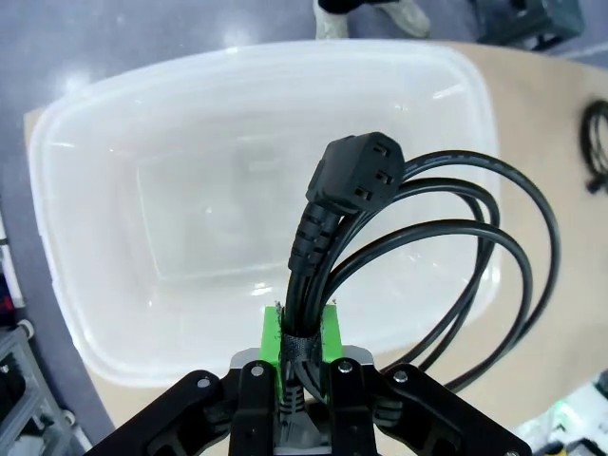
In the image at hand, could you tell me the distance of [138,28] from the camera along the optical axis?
1.001 meters

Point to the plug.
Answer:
(356, 181)

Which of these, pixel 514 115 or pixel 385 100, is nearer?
pixel 385 100

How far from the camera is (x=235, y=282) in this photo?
32.6 cm

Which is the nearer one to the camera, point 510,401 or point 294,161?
point 294,161

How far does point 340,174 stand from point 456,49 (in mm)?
317

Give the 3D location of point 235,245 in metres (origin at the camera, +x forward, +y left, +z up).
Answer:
(0.320, 0.064, -0.011)

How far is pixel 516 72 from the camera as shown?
336mm

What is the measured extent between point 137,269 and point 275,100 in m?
0.206

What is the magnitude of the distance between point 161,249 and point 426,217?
26.6 cm

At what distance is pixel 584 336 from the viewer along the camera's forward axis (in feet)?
1.478

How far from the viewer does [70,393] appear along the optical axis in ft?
4.028

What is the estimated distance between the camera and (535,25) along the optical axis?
0.883m

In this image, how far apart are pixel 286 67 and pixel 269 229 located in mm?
152

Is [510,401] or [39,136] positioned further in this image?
[510,401]

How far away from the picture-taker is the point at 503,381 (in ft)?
1.399

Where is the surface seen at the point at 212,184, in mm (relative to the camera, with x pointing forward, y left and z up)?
(307, 84, 45)

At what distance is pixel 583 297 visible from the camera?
0.427 meters
